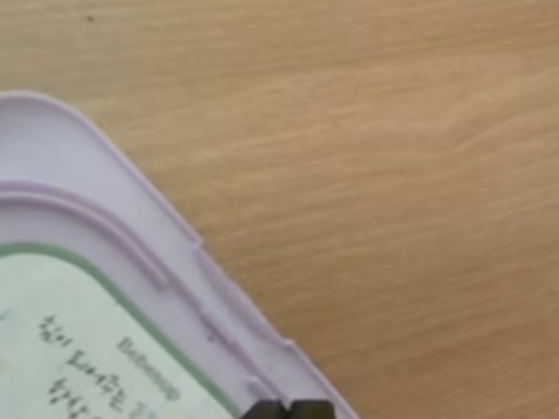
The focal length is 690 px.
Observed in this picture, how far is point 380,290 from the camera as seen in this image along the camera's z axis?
0.615 ft

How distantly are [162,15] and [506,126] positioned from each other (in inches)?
4.22

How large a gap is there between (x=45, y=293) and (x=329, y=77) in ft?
0.32

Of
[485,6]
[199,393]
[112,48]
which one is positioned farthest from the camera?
[485,6]

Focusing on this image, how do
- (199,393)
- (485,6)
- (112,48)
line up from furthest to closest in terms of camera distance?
(485,6) > (112,48) > (199,393)

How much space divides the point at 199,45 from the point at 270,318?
0.254 feet

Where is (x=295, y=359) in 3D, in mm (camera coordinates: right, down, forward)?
(4, 39, 177)

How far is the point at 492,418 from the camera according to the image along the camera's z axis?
0.18 meters

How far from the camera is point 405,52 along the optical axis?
0.687ft

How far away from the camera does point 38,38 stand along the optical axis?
186mm

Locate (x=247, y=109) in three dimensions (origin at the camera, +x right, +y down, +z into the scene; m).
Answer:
(-0.008, -0.027, 0.193)

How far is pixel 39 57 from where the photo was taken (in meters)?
0.18

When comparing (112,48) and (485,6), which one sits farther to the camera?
(485,6)

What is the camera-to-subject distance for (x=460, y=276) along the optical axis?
0.19 m

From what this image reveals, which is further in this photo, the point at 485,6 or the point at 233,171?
the point at 485,6

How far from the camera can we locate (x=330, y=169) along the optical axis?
0.19 meters

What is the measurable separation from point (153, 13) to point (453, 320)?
0.12m

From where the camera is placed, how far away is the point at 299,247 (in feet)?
0.61

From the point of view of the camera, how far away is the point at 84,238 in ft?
0.57

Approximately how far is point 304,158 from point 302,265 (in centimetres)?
3.0

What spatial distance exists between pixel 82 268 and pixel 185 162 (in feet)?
0.12

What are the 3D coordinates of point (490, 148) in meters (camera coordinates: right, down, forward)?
(0.065, -0.019, 0.207)
